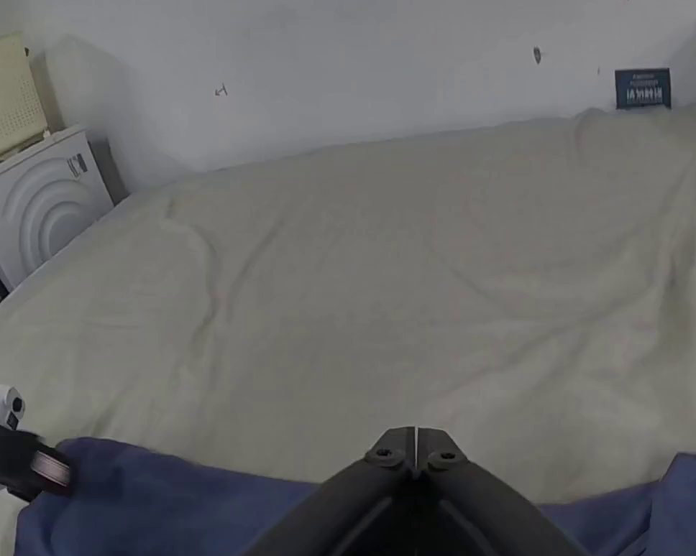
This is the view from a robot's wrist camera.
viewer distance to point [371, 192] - 757 mm
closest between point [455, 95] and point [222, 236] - point [222, 236]
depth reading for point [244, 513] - 284 mm
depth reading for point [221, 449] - 352 mm
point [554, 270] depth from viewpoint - 414 mm
